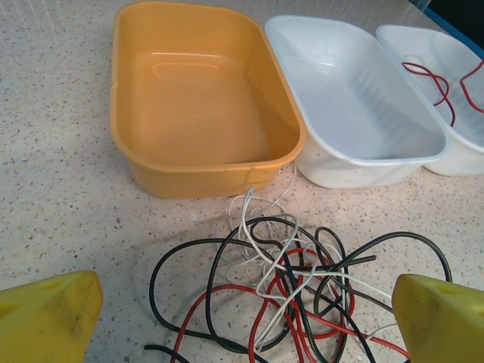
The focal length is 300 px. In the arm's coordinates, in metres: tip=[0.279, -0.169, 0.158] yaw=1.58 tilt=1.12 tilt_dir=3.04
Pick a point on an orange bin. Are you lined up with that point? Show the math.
Orange bin: at (207, 124)
Where the gripper would land if lowered straight down: (201, 348)
Error right in the image: about -0.014 m (measured in the arm's xy plane; from this camera angle, the point appears right of the landing spot)
Error up in the image: about 0.218 m
Image right, in the arm's axes = (cos(yaw), sin(yaw)) = (cos(1.58), sin(1.58)) = (-0.009, 1.000)
Image up, in the arm's axes = (-sin(yaw), cos(yaw)) = (-1.000, -0.009)
Move = error right * image right + error up * image up = -0.014 * (-0.009, 1.000) + 0.218 * (-1.000, -0.009) = (-0.218, -0.016) m
Target = tip + move = (0.279, -0.169) + (-0.218, -0.016) = (0.061, -0.185) m
Length of the move = sqrt((-0.218)^2 + (-0.016)^2) = 0.219 m
Lined up (within 0.02 m)? 0.219 >= 0.02, so no
